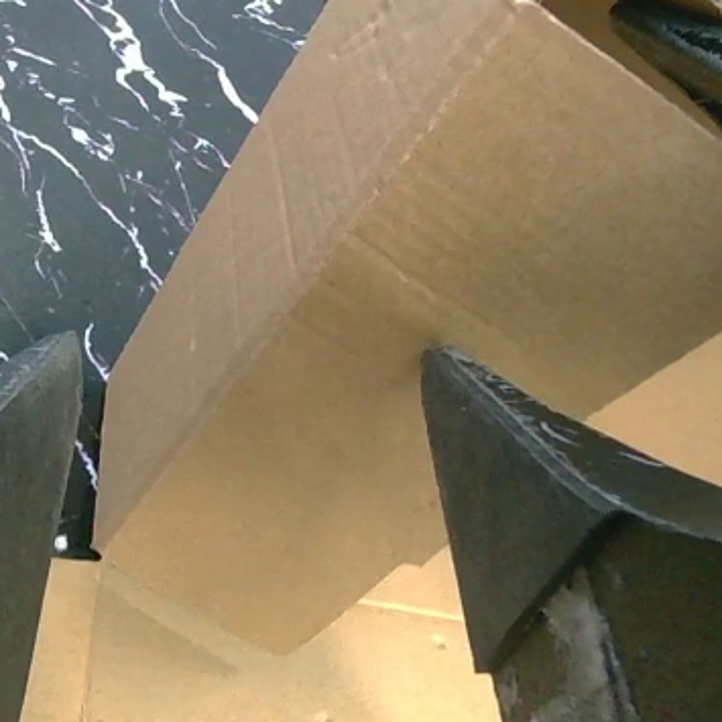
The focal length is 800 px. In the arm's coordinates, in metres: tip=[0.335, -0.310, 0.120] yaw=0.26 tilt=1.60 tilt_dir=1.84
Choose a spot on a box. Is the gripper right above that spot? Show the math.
Box: pixel (468, 173)
Spot straight below the gripper: (189, 434)
Error right in the picture ≈ 0.013 m
Error up in the picture ≈ 0.010 m
Picture right, in the arm's axes = (cos(yaw), sin(yaw)) = (cos(0.26), sin(0.26)) = (0.966, 0.257)
Picture up, in the arm's axes = (-sin(yaw), cos(yaw)) = (-0.257, 0.966)
Move = error right × picture right + error up × picture up = 0.013 × (0.966, 0.257) + 0.010 × (-0.257, 0.966) = (0.010, 0.013) m
Target = tip + move = (0.335, -0.310) + (0.010, 0.013) = (0.345, -0.297) m
Length of the move = √(0.010² + 0.013²) = 0.016 m
Lined up (within 0.02 m)? 0.016 < 0.02, so yes
